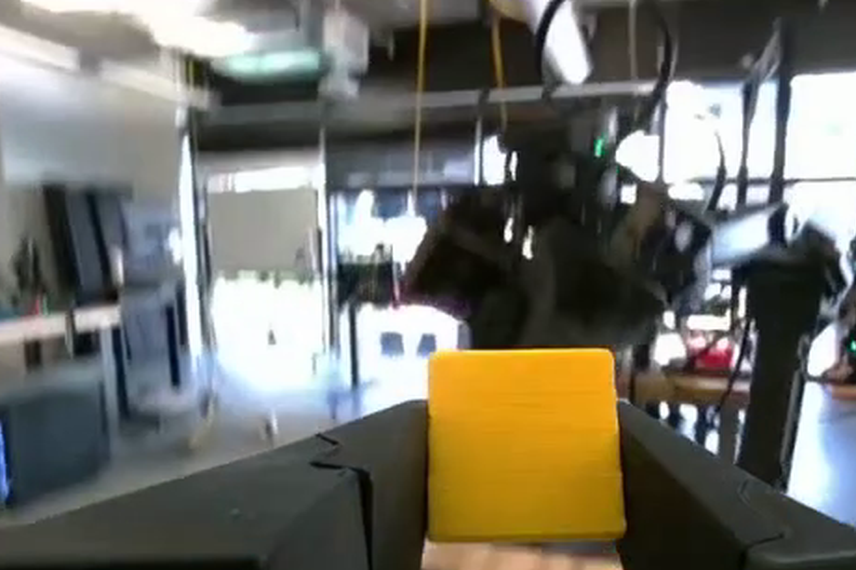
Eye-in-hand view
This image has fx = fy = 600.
The physical width of the block comes out to 3 centimetres.
